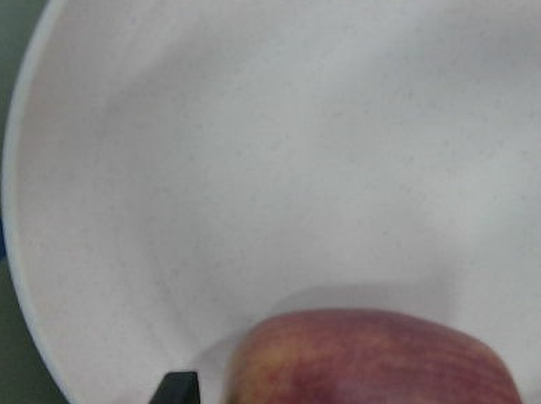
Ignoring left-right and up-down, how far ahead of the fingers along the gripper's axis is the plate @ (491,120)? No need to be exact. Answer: 15 mm.
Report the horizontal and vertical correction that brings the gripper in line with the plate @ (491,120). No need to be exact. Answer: Right 24 mm, up 65 mm.
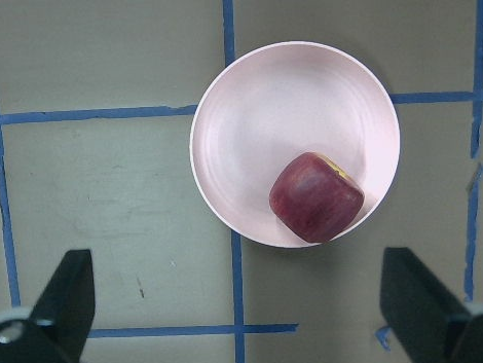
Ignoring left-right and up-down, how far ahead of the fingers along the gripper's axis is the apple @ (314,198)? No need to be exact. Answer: 240 mm.
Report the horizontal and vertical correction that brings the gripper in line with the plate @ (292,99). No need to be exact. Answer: Right 69 mm, up 20 mm.
